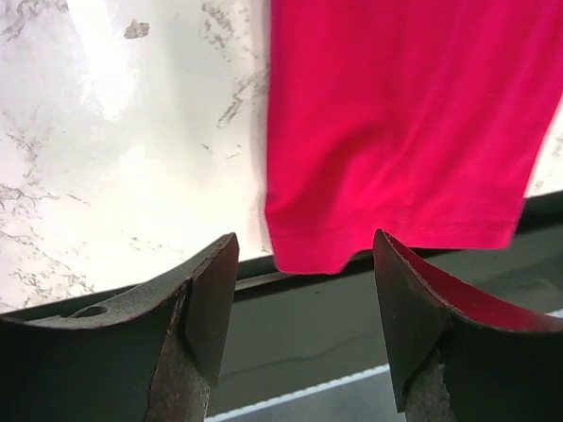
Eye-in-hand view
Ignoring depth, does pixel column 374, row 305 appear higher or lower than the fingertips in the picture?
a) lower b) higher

a

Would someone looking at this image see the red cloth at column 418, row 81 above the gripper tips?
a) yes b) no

a

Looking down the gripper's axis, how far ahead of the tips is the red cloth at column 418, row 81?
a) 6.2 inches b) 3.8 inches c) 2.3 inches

b

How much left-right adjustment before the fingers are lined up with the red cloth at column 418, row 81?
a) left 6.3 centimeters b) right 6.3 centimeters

b

